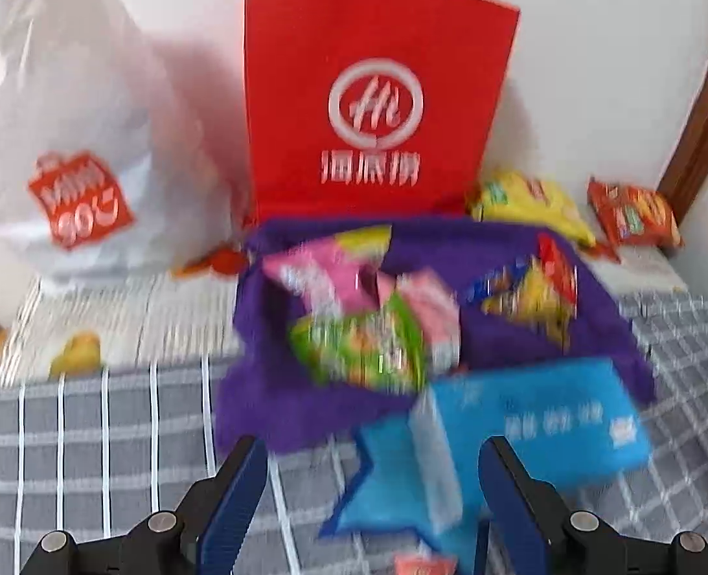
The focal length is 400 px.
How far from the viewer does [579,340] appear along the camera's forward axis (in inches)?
12.95

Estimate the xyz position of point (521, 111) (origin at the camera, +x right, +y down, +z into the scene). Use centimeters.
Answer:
(21.4, -23.9, 45.5)

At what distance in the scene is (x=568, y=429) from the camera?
208 millimetres

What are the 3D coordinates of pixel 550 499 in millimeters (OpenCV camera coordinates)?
(44, 46, 72)

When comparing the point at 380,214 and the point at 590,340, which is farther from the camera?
the point at 380,214

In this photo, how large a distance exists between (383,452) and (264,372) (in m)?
0.10

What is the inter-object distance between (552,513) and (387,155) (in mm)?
344

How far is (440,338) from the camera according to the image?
26.5 cm

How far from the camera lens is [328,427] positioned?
0.24 m

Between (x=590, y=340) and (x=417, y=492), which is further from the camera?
(x=590, y=340)

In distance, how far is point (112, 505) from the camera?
0.20 meters

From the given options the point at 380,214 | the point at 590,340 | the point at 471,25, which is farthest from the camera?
the point at 380,214

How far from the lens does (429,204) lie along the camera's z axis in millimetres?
404

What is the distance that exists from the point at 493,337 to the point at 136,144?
34.0cm

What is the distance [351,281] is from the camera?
27.9 centimetres

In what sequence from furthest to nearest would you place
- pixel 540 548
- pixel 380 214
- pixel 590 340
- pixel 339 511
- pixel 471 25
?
pixel 380 214, pixel 590 340, pixel 471 25, pixel 339 511, pixel 540 548

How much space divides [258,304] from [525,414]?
20.6 cm

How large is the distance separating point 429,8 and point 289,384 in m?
0.31

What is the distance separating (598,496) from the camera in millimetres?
226

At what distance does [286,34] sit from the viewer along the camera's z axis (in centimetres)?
27.0

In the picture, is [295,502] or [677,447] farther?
[677,447]

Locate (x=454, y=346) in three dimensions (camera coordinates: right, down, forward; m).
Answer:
(0.068, 0.040, 0.263)

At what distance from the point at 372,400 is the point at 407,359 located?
37 mm
